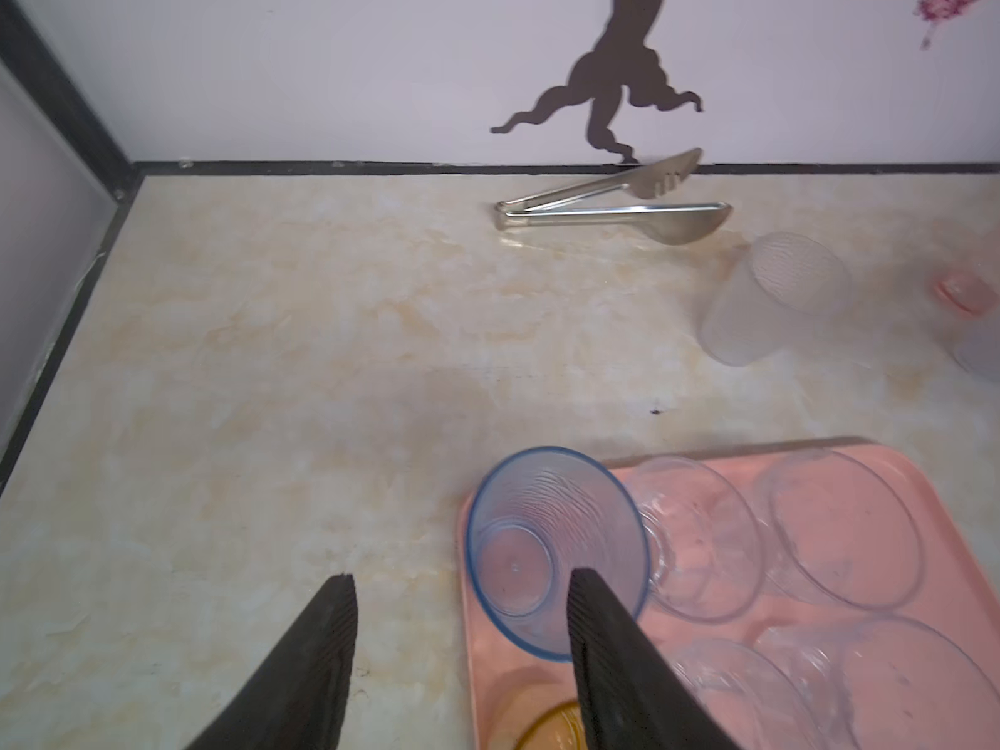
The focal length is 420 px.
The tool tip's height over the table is 23.4 centimeters.
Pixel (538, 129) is 2.3 centimeters above the table.
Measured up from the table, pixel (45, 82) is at 9.2 centimeters.
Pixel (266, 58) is 9.4 centimeters above the table.
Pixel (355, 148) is 0.0 centimeters above the table.
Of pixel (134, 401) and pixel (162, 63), pixel (162, 63) is higher.
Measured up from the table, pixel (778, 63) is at 9.0 centimeters.
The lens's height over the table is 34.1 centimeters.
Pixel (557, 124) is 2.7 centimeters above the table.
